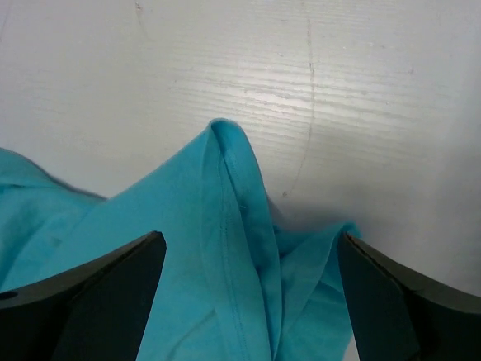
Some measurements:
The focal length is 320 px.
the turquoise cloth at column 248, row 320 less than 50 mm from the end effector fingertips No.
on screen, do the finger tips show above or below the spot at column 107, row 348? Above.
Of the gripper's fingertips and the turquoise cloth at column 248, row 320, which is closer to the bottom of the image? The turquoise cloth at column 248, row 320.
